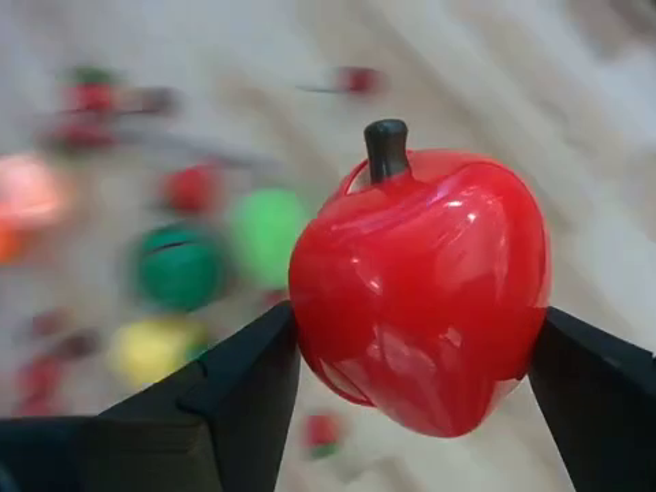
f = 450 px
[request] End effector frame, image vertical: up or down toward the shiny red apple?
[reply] up
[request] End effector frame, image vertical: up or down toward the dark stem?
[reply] up
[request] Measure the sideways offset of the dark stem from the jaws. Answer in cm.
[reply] left 1.0
